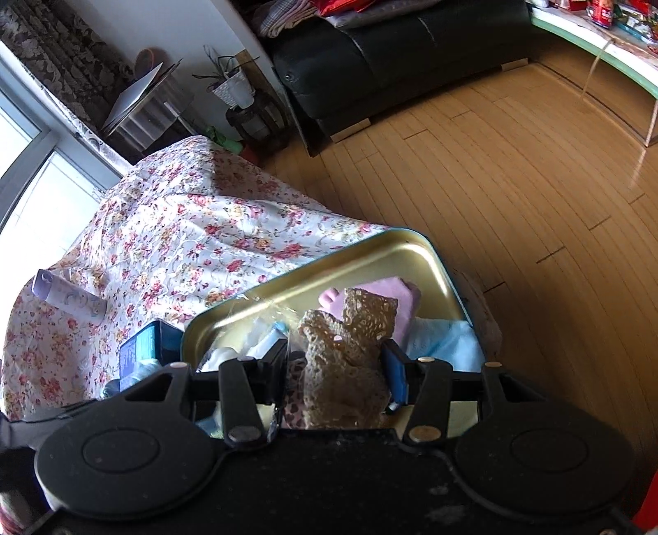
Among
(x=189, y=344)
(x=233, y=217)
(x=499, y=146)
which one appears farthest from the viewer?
(x=499, y=146)

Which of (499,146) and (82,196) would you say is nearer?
(499,146)

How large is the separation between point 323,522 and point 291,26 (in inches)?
52.66

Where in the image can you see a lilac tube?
(70, 296)

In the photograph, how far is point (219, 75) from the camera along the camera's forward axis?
942 mm

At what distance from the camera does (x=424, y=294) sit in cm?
28.0

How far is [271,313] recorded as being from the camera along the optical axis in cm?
32.0

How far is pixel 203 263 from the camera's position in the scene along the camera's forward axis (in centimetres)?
42.7

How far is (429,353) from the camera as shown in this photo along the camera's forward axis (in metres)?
0.227

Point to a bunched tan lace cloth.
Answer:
(346, 362)

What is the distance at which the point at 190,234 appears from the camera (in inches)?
18.64

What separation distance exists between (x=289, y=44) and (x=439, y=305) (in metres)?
1.094

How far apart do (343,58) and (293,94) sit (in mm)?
197

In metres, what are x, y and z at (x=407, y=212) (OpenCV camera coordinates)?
(0.188, -0.156, 0.798)

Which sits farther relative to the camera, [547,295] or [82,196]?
[82,196]

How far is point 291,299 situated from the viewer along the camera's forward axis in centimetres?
33.1

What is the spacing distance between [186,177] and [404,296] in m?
0.565

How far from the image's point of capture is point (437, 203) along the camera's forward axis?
0.772 meters

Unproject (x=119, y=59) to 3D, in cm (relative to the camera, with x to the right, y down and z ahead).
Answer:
(-86.9, -84.6, 76.9)
